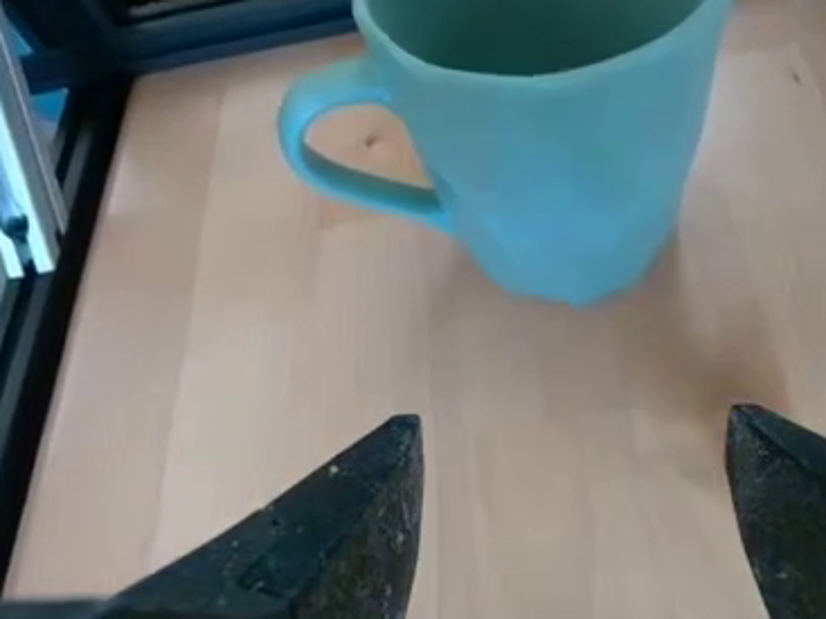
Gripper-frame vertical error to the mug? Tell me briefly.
Roughly 4.5 cm up.
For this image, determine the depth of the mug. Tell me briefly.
Roughly 15.7 cm.
